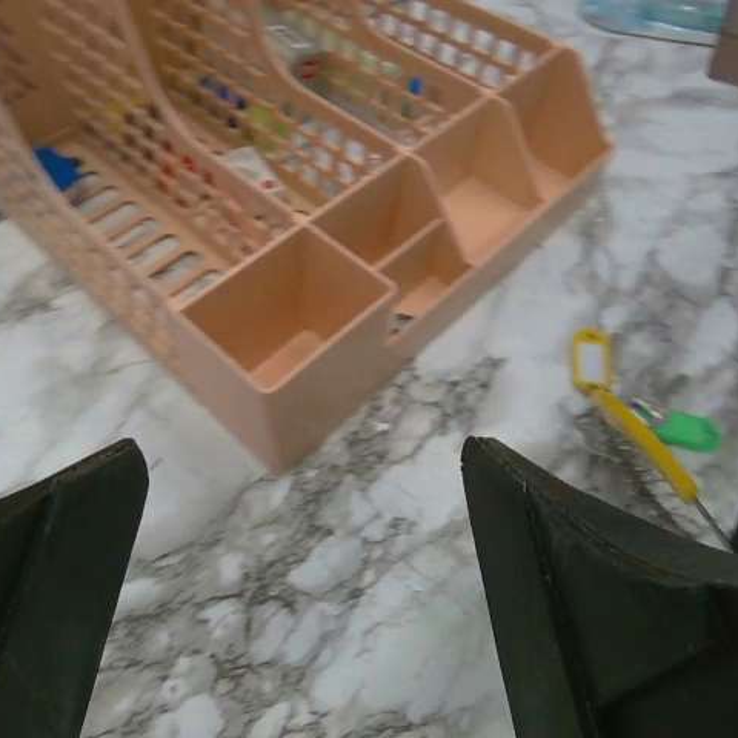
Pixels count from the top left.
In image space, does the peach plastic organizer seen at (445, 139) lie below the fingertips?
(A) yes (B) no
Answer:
(B)
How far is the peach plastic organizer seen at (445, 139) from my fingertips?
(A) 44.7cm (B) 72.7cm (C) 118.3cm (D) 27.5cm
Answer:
(D)
